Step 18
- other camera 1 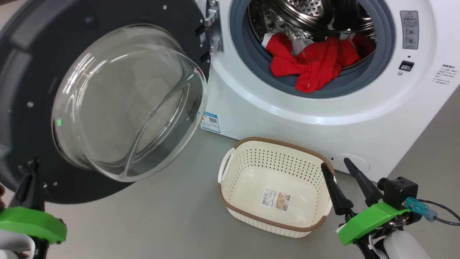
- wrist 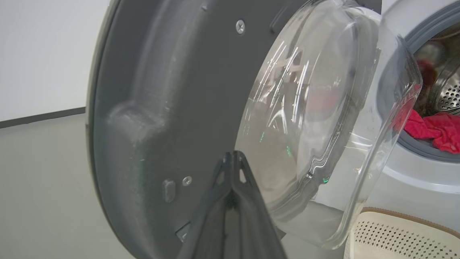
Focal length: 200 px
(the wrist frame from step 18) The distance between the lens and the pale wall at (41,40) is 86.5 cm.
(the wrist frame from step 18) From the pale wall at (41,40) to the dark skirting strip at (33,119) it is 42.9 cm.
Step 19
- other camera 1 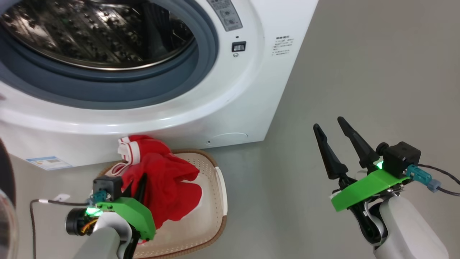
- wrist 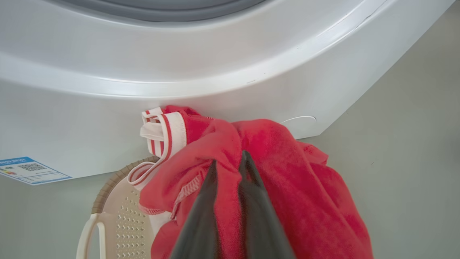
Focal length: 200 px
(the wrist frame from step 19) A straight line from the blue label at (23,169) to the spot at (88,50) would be 23.6 cm long.
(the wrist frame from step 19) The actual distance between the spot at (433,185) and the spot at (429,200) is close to 4.3 cm.
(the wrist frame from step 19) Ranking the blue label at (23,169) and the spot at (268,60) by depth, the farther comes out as the blue label at (23,169).
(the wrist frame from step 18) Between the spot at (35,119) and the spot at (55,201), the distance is 63.9 cm.
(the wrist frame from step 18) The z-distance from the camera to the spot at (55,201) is 68.4 cm.
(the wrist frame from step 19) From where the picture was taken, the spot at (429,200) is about 39.7 cm away.
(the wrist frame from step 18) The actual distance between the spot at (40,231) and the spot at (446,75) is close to 130.5 cm.
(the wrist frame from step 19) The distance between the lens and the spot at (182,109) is 21.7 cm.
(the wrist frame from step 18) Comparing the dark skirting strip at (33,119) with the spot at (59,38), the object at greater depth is the dark skirting strip at (33,119).
